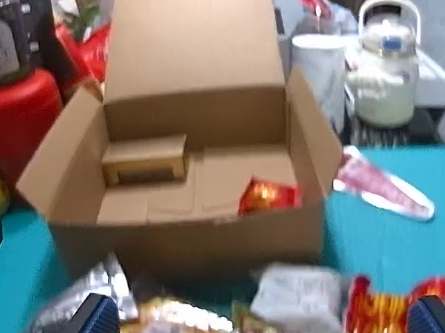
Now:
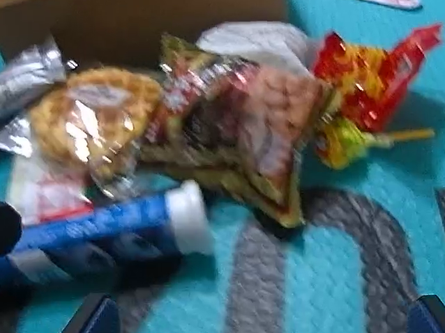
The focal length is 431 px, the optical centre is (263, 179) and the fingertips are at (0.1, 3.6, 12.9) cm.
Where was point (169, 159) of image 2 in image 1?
out of view
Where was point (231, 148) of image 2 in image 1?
out of view
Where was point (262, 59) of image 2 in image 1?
[313, 332]
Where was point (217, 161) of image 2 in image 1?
out of view
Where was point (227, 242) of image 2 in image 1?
out of view
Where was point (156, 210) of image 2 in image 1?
out of view
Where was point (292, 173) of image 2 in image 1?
out of view
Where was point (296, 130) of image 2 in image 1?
out of view
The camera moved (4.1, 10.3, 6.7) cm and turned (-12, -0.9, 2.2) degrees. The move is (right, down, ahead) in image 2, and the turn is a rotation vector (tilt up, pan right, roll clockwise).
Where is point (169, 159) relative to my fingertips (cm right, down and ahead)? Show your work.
Same point in image 1: out of view, so can't triangulate
Depth ~ 20.0 cm
Right of the camera = (x - centre x) * depth / focal length = (169 - 263) * 20.0 / 431 = -4.4 cm
Down from the camera = (y - centre y) * depth / focal length = (159 - 179) * 20.0 / 431 = -0.9 cm
From the fingertips = (right, down, depth) - fingertips = (-4.4, -0.9, 20.0) - (0.1, 3.6, 12.9) = (-4.5, -4.5, 7.1) cm
Between the fingers? no
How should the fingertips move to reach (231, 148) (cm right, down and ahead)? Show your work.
Same point in image 1: out of view, so can't triangulate
Depth ~ 20.5 cm
Right of the camera = (x - centre x) * depth / focal length = (231 - 263) * 20.5 / 431 = -1.5 cm
Down from the camera = (y - centre y) * depth / focal length = (148 - 179) * 20.5 / 431 = -1.5 cm
From the fingertips = (right, down, depth) - fingertips = (-1.5, -1.5, 20.5) - (0.1, 3.6, 12.9) = (-1.6, -5.1, 7.6) cm
Between the fingers? no
